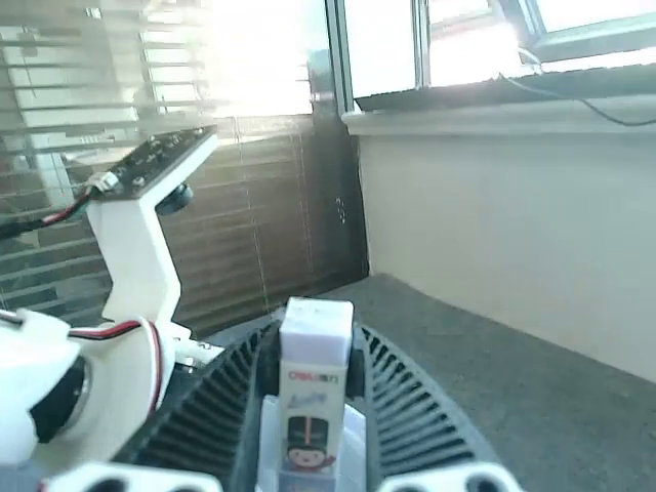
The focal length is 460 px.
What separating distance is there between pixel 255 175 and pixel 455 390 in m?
0.44

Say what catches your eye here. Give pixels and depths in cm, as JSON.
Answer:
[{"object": "eraser", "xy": [315, 354], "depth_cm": 11.4}]

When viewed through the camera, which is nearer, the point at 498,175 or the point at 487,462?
the point at 487,462

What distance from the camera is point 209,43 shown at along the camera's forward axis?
2.156 ft

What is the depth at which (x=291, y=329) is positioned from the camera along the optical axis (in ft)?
0.38

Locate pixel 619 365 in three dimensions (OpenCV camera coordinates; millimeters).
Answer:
(303, 129, 504)

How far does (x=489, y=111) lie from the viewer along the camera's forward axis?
1.877 ft

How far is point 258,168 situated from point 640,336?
551 millimetres

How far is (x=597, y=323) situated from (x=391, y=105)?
0.42m

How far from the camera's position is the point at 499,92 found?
55.3cm

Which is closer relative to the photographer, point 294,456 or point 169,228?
point 294,456

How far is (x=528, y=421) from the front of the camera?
17.18 inches

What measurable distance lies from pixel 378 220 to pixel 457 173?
0.21m

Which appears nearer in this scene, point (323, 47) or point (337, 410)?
point (337, 410)

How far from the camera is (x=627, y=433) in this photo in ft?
1.35

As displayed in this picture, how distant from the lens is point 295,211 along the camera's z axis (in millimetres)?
783

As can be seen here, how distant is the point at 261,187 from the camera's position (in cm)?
74.0

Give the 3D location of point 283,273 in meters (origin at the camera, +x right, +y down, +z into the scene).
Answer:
(-0.099, 0.046, 0.791)
